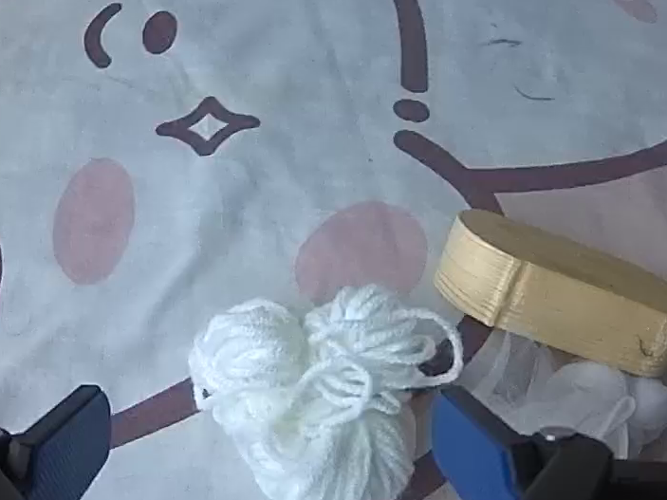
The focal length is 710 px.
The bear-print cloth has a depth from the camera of 10.5 inches.
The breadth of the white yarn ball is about 2.6 inches.
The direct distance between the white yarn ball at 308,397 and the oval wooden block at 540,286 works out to 3.2 inches.
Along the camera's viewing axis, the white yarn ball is 7.1 inches out.
